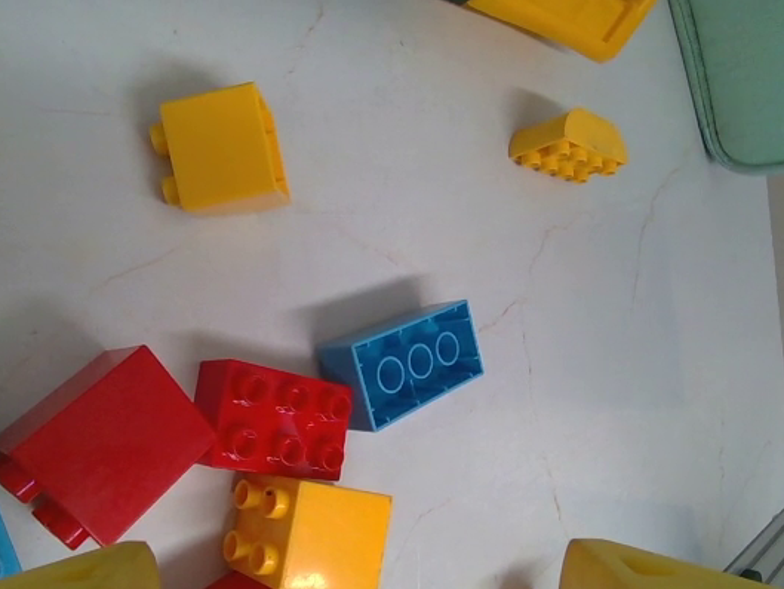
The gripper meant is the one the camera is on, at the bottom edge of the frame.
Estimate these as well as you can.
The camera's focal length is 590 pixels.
Input: How far apart are the jaw tips and the red block at (103,447) in mm?
Output: 73 millimetres
Input: How far apart are the jaw tips and the long blue lego at (402,362) in mm?
Output: 125 millimetres
Input: How far apart are the jaw tips and the yellow lego at (307,536) in mm?
Output: 79 millimetres
